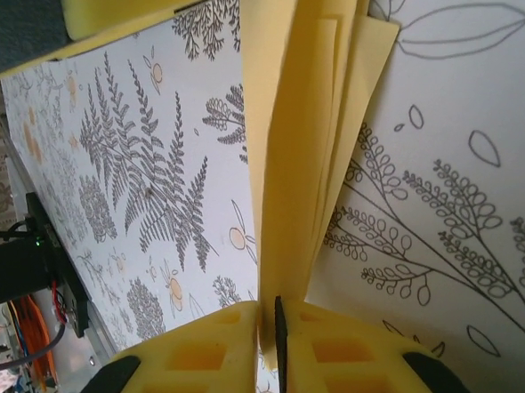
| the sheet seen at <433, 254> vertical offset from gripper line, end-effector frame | up: 29 mm |
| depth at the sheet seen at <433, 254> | 70 mm |
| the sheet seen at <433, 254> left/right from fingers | right: 33 mm |
